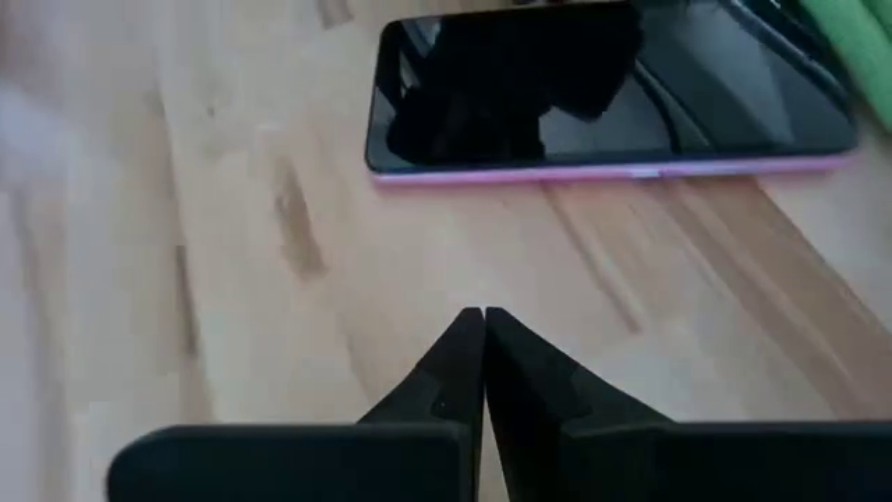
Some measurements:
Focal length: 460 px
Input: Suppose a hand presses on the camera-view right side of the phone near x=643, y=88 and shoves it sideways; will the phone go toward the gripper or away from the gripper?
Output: Toward the gripper.
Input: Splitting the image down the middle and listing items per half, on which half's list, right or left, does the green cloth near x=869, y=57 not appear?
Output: Left.
